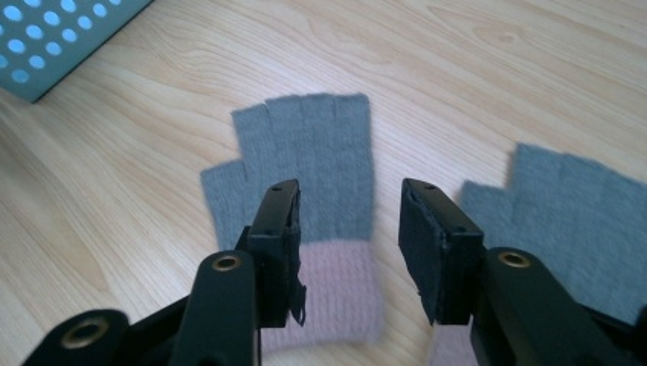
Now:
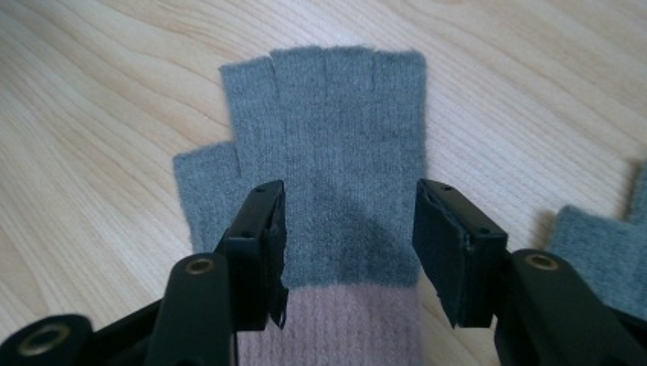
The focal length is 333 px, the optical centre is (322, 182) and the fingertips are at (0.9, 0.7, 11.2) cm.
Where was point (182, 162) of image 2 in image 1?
[207, 174]
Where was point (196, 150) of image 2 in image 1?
[216, 166]
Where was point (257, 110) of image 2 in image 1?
[257, 137]
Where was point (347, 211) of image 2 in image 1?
[321, 196]
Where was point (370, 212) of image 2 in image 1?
[336, 195]
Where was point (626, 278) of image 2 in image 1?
[506, 222]
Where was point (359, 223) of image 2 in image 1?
[329, 202]
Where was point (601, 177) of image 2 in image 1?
[491, 164]
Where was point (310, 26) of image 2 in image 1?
[291, 83]
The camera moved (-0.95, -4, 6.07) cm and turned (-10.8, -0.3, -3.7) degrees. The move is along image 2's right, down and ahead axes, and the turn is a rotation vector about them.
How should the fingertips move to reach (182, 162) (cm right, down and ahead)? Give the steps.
In image 1: (207, 174)
Lens distortion: small
Without the rotation = (207, 174) rotated by (10.8, 0.3, 3.7) degrees = (209, 103)
Disparity in y = 103 - 162 = -59 px
Pixels from centre = 103 - 182 = -79 px
Depth = (focal length * move down - pixels from centre * move ahead) / disparity = (333 * (-4) - (-79) * 6.07) / (-59) = (-1332 - (-479.53)) / (-59) = -852.47 / (-59) = 14.4 cm
Right of the camera = (x - centre x) * depth / focal length = (182 - 322) * 14.4 / 333 = -6.1 cm
Down from the camera = (y - centre y) * depth / focal length = (162 - 182) * 14.4 / 333 = -0.9 cm
Offset = (right, down, depth) - fingertips = (-6.1, -0.9, 14.4) - (0.9, 0.7, 11.2) = (-7.0, -1.6, 3.2) cm
Would the fingertips close on that exact spot? no
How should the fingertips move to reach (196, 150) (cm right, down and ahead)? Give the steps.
In image 1: (216, 166)
Lens distortion: small
Without the rotation = (216, 166) rotated by (10.8, 0.3, 3.7) degrees = (218, 95)
Disparity in y = 95 - 150 = -55 px
Pixels from centre = 95 - 182 = -87 px
Depth = (focal length * move down - pixels from centre * move ahead) / disparity = (333 * (-4) - (-87) * 6.07) / (-55) = (-1332 - (-528.09)) / (-55) = -803.91 / (-55) = 14.6 cm
Right of the camera = (x - centre x) * depth / focal length = (196 - 322) * 14.6 / 333 = -5.5 cm
Down from the camera = (y - centre y) * depth / focal length = (150 - 182) * 14.6 / 333 = -1.4 cm
Offset = (right, down, depth) - fingertips = (-5.5, -1.4, 14.6) - (0.9, 0.7, 11.2) = (-6.4, -2.1, 3.4) cm
Would the fingertips close on that exact spot? no
